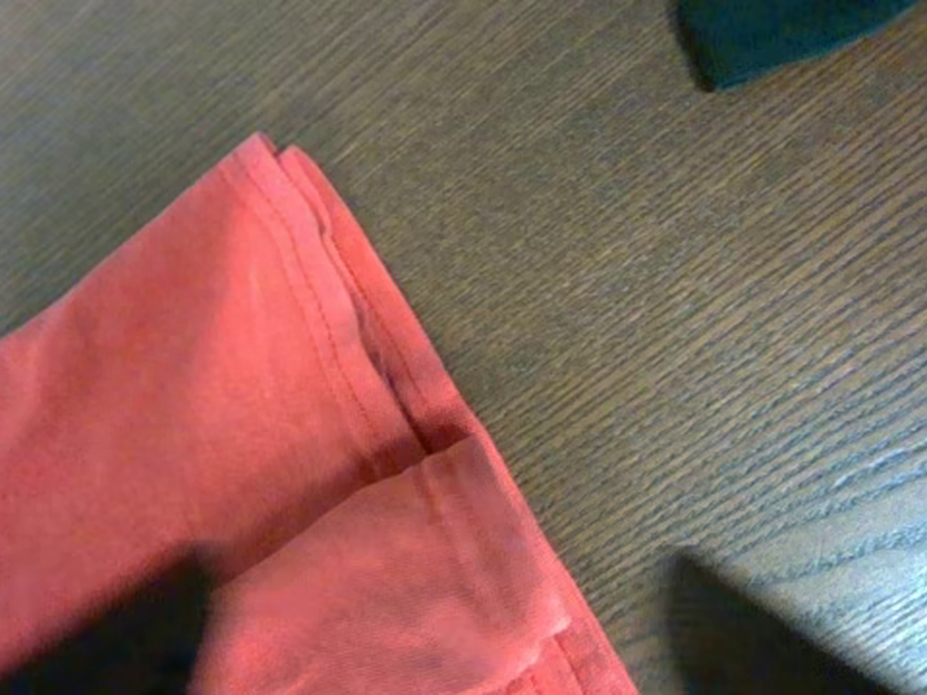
Input: Compute the displacement from the fingertips to the teal cloth @ 744,35 in the end-effector frame.
Output: Right by 7.8 cm, up by 7.7 cm, forward by 10.6 cm.
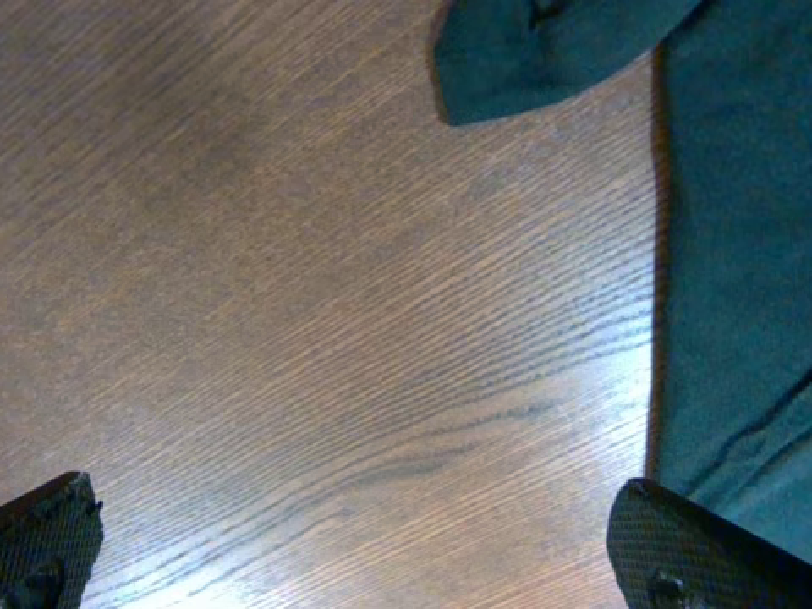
Input: Compute the displacement from the fingertips to the dark garment @ 782,68 in the end-effector frame.
Output: Right by 14.1 cm, up by 6.7 cm, forward by 12.5 cm.
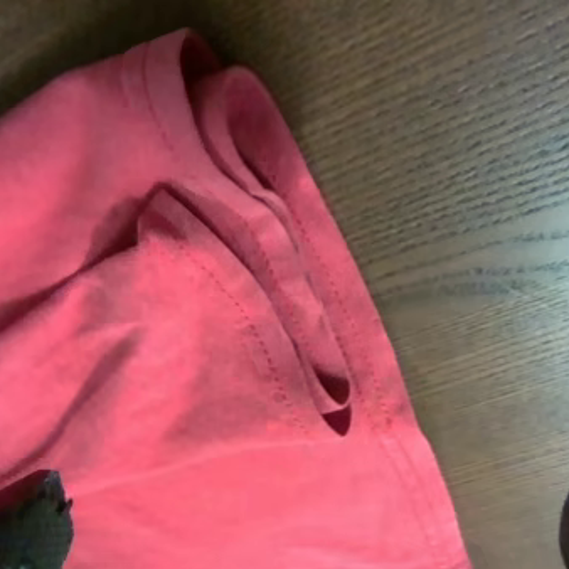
Input: Compute the displacement from the fingertips to the cloth @ 81,310 in the end-effector frame.
Output: Left by 6.7 cm, up by 0.4 cm, forward by 6.8 cm.
